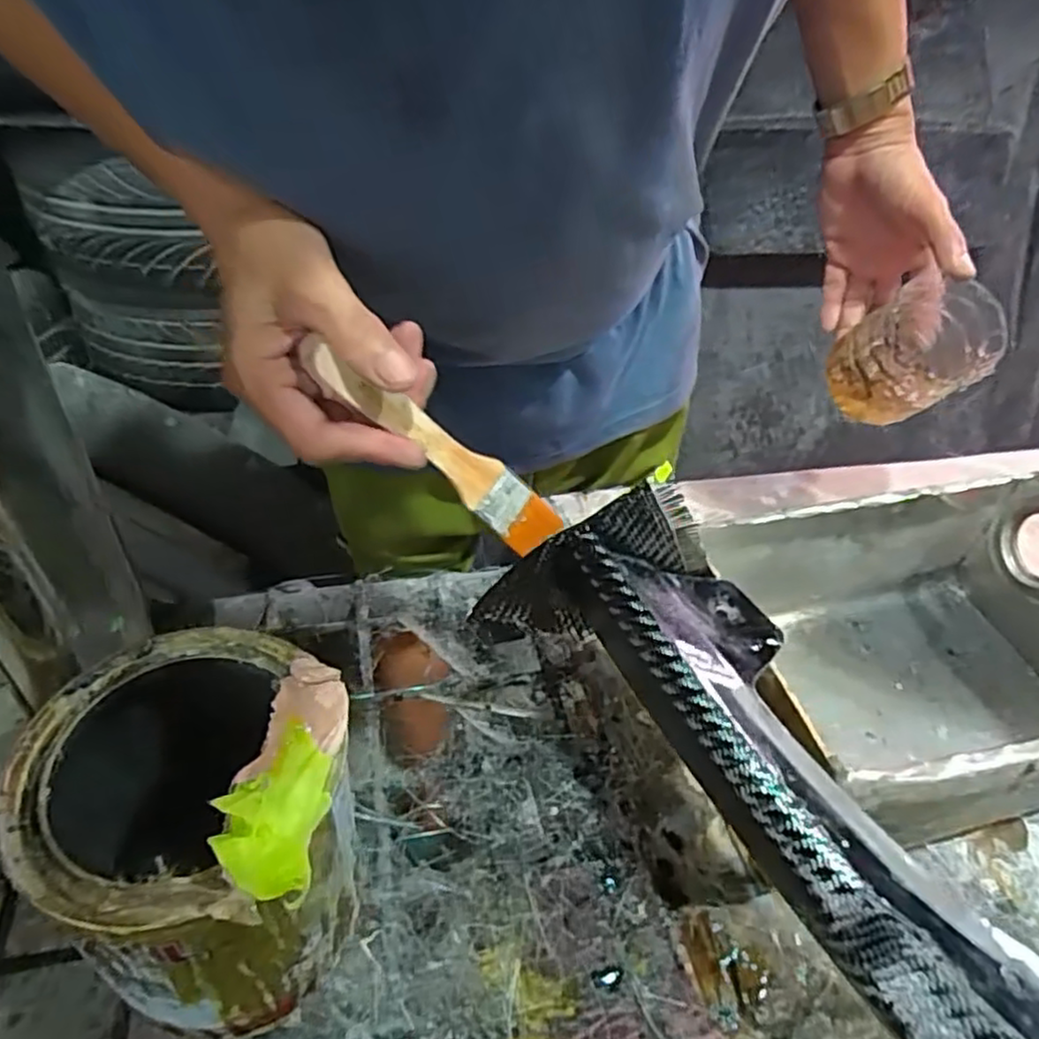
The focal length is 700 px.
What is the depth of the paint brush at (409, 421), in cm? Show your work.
Edges: (304, 337), (546, 539)
Actual size parallel to the image plane: about 14.0 cm
Apparent size = sqrt((546 - 304)^2 + (539 - 337)^2) = 315 px
Depth = focal length * actual size / apparent size = 700 * 14.0 / 315 = 31.1 cm
